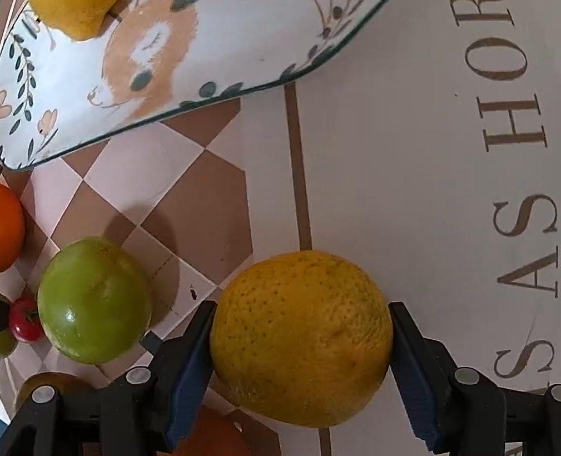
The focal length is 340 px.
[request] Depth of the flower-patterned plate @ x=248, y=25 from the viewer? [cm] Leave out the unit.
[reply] 13
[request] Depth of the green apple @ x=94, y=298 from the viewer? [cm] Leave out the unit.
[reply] 12
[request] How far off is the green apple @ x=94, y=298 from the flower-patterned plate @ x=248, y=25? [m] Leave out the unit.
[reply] 0.13
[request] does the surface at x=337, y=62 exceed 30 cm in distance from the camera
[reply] nope
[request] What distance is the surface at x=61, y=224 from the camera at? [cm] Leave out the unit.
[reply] 18
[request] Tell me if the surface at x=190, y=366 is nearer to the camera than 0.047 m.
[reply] nope
